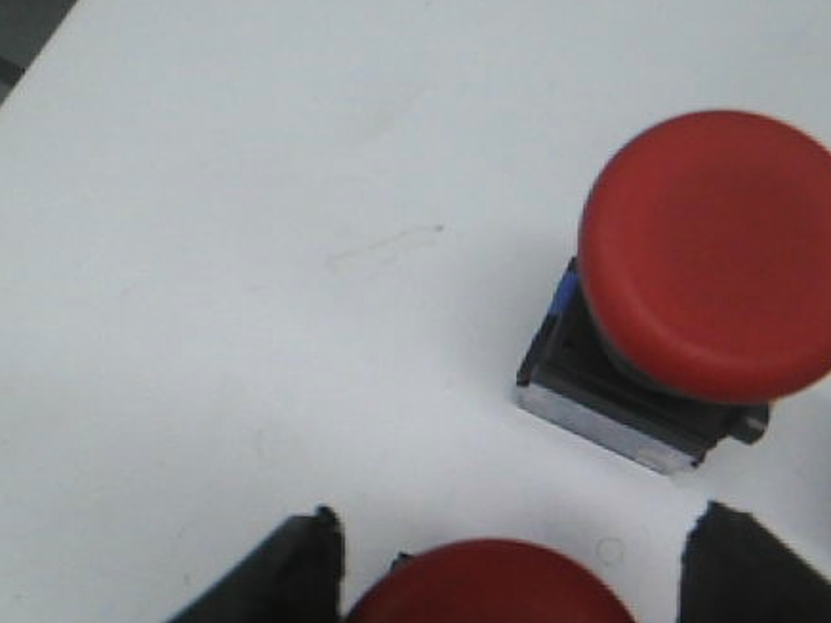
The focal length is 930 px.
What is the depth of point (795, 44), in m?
0.213
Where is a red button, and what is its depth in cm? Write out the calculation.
Location: (730, 258)
Opposite edges: (729, 111), (729, 401)
Apparent span = 401 − 111 = 290 px
Real span ≈ 3.8 cm
Distance = focal length × real span ÷ apparent span = 930 × 3.8 ÷ 290 = 12.2 cm
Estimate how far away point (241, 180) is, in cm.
19.3
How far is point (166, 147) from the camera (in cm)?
19.3
